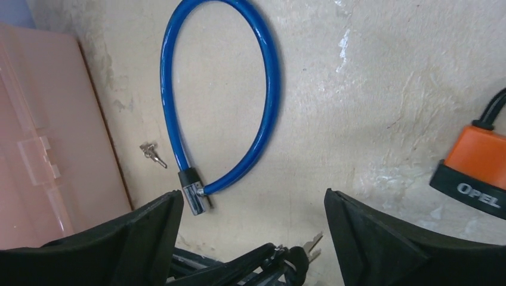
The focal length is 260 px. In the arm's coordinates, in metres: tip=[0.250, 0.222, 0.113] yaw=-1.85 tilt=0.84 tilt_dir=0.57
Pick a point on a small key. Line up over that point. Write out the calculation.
Small key: pixel (148, 147)
Going straight down, the gripper lands at: (328, 151)
Error right in the picture ≈ -0.287 m
Error up in the picture ≈ -0.052 m
Picture right, in the arm's axes = (cos(yaw), sin(yaw)) = (cos(-1.85), sin(-1.85)) = (-0.276, -0.961)
Picture up, in the arm's axes = (-sin(yaw), cos(yaw)) = (0.961, -0.276)
Move = error right × picture right + error up × picture up = -0.287 × (-0.276, -0.961) + (-0.052) × (0.961, -0.276) = (0.029, 0.290) m
New position = tip + move = (0.250, 0.222) + (0.029, 0.290) = (0.279, 0.512) m
Length of the move = √(0.029² + 0.290²) = 0.291 m
Lined up to begin with (within 0.02 m)? 0.291 ≥ 0.02, so no
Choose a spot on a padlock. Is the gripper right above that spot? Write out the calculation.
Padlock: pixel (469, 174)
Going straight down, the gripper lands at: (328, 151)
Error right in the picture ≈ 0.095 m
Error up in the picture ≈ 0.011 m (measured parallel to the ground, though from here the point appears below the landing spot)
Picture right, in the arm's axes = (cos(yaw), sin(yaw)) = (cos(-1.85), sin(-1.85)) = (-0.276, -0.961)
Picture up, in the arm's axes = (-sin(yaw), cos(yaw)) = (0.961, -0.276)
Move = error right × picture right + error up × picture up = 0.095 × (-0.276, -0.961) + 0.011 × (0.961, -0.276) = (-0.016, -0.094) m
New position = tip + move = (0.250, 0.222) + (-0.016, -0.094) = (0.234, 0.128) m
Length of the move = √((-0.016)² + (-0.094)²) = 0.095 m
Lined up (within 0.02 m)? 0.095 ≥ 0.02, so no
